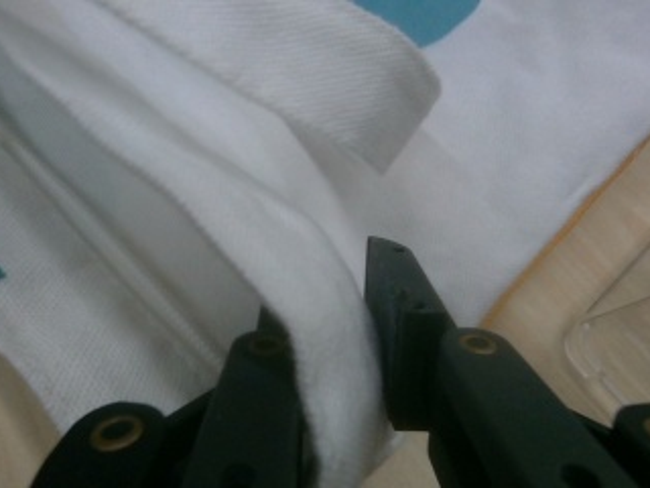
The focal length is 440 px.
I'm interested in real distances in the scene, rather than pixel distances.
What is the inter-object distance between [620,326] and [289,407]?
0.387 feet

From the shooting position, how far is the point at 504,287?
11.4cm

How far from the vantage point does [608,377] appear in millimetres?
125

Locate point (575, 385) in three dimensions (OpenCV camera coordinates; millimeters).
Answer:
(67, 38, 121)

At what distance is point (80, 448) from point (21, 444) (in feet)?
0.11

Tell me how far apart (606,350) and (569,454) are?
0.310 feet

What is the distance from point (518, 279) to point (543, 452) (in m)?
0.07

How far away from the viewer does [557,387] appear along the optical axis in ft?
0.39

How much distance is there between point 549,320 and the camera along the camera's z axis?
129mm

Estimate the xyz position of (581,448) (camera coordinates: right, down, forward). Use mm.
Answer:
(29, 23, 51)

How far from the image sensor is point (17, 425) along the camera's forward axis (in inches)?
2.81

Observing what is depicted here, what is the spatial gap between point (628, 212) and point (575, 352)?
0.06 metres

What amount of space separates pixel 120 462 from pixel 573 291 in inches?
5.13

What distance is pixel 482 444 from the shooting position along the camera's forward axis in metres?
0.05

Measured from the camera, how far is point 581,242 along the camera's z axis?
14.1cm

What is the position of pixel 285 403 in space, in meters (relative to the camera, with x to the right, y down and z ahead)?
(-0.005, 0.022, 0.060)

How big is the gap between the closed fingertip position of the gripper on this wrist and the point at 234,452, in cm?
6.5

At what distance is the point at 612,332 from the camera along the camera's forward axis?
132mm

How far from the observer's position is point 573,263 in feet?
0.46
